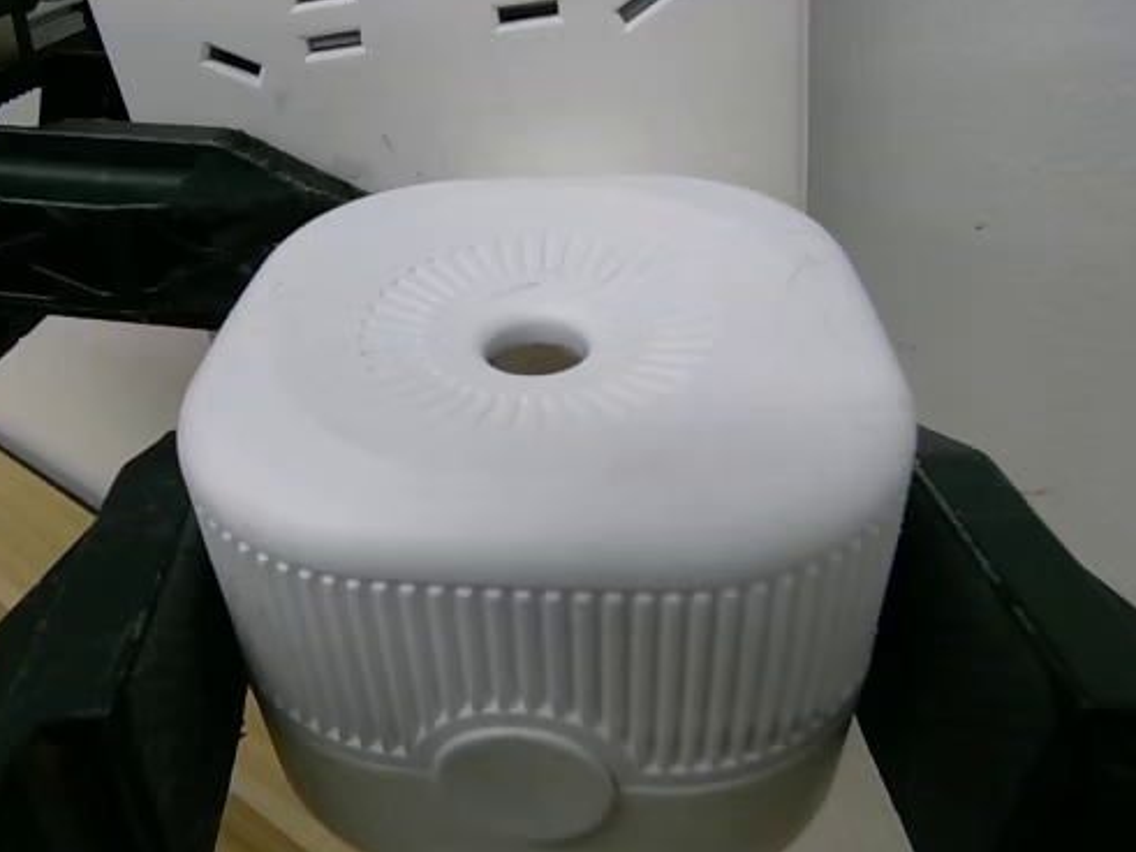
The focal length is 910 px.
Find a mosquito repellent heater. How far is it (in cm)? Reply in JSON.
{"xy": [549, 452], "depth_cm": 6.3}
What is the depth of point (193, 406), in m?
0.071
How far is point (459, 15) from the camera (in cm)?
10.4
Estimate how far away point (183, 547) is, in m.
0.070
